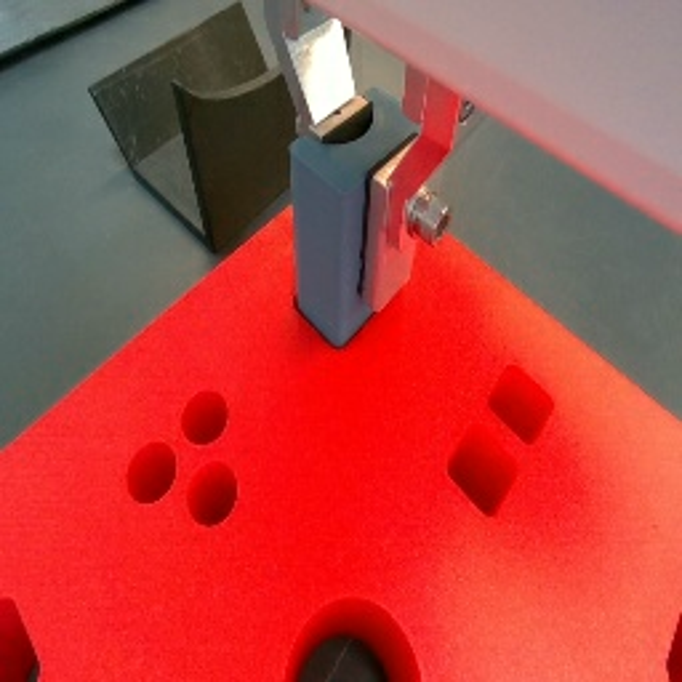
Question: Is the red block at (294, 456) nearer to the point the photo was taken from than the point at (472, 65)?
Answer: No.

